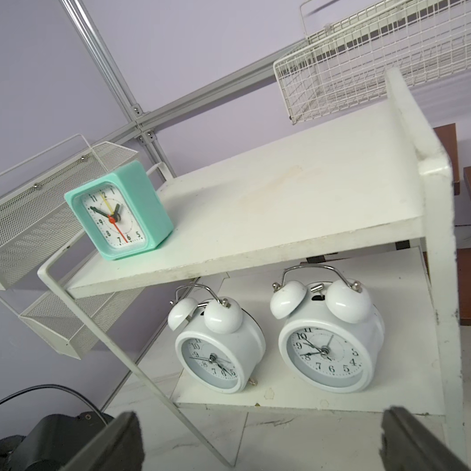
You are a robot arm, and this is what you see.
In reality, the mint green square alarm clock is seven centimetres wide.
In camera coordinates, the mint green square alarm clock has a depth of twenty-three centimetres.
